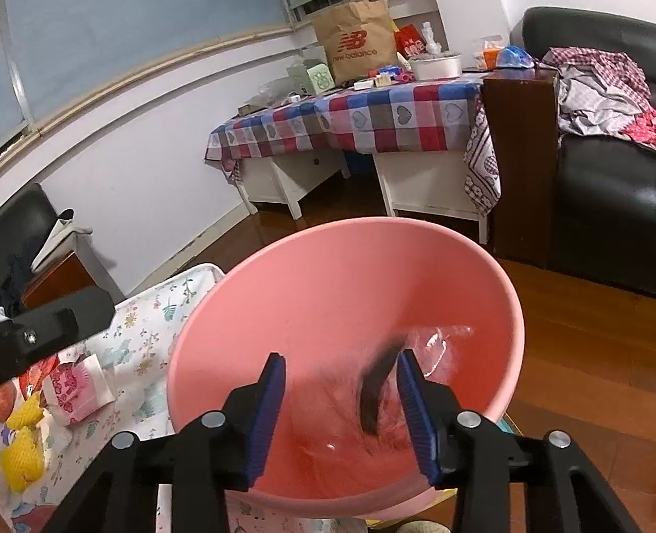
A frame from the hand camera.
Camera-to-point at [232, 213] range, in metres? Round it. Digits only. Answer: 1.7
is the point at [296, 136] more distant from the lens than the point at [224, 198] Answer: no
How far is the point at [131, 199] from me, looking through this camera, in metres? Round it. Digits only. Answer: 1.2
